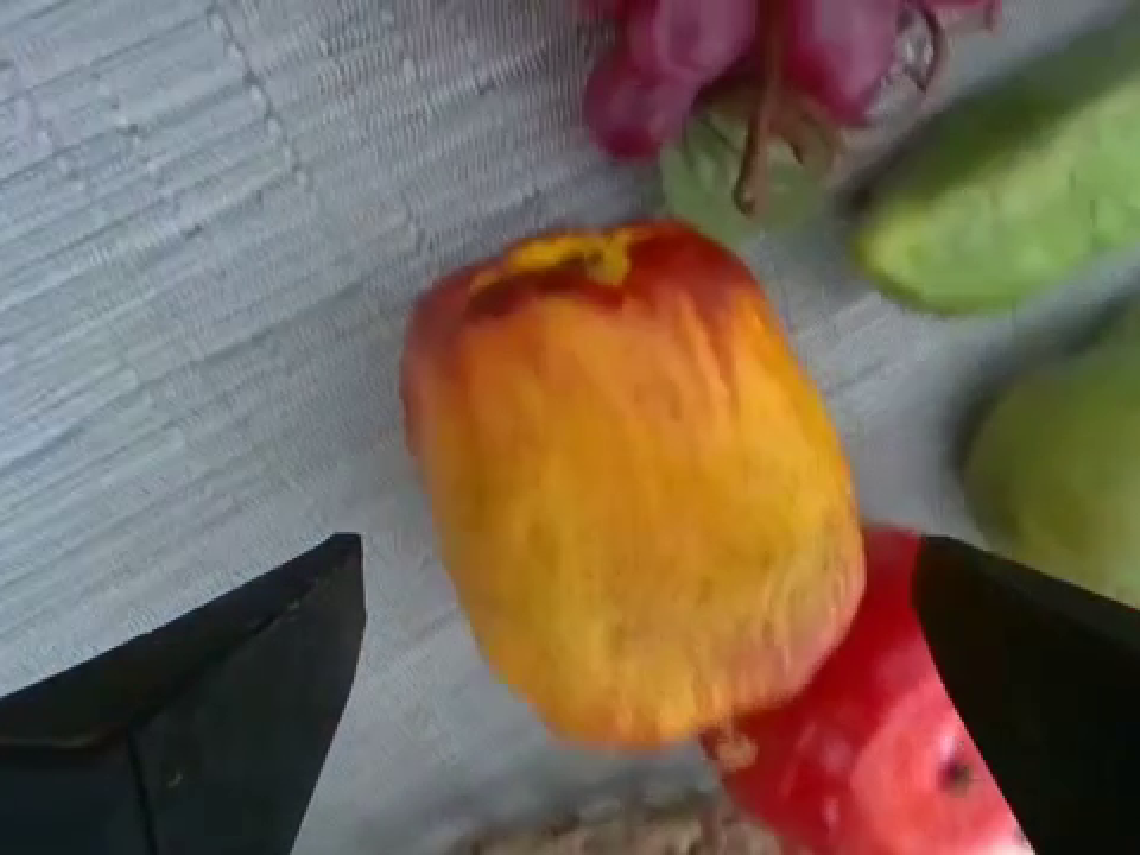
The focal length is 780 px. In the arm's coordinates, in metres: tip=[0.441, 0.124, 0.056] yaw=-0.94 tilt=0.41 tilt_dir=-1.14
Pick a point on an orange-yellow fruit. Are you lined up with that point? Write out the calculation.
Orange-yellow fruit: at (628, 476)
Going straight down, the gripper lands at: (655, 562)
Gap right in the image ≈ -0.003 m
Gap up in the image ≈ 0.012 m
Image right, in the arm's axes = (cos(yaw), sin(yaw)) = (cos(-0.94), sin(-0.94)) = (0.590, -0.808)
Image up, in the arm's axes = (-sin(yaw), cos(yaw)) = (0.808, 0.590)
Move = gap right × image right + gap up × image up = -0.003 × (0.590, -0.808) + 0.012 × (0.808, 0.590) = (0.008, 0.010) m
Target = tip + move = (0.441, 0.124) + (0.008, 0.010) = (0.449, 0.134) m
Length of the move = √(0.008² + 0.010²) = 0.013 m
Lined up (within 0.02 m)? 0.013 < 0.02, so yes
